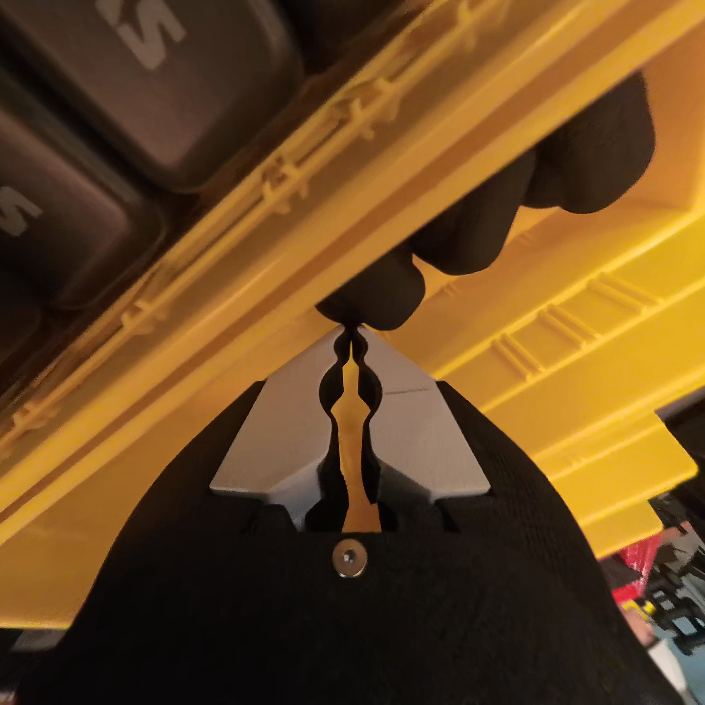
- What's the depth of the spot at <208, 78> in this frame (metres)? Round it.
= 0.06
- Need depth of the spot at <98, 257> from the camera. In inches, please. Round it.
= 3
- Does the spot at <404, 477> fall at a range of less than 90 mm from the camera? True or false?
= true
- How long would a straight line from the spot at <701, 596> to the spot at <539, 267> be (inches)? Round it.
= 294
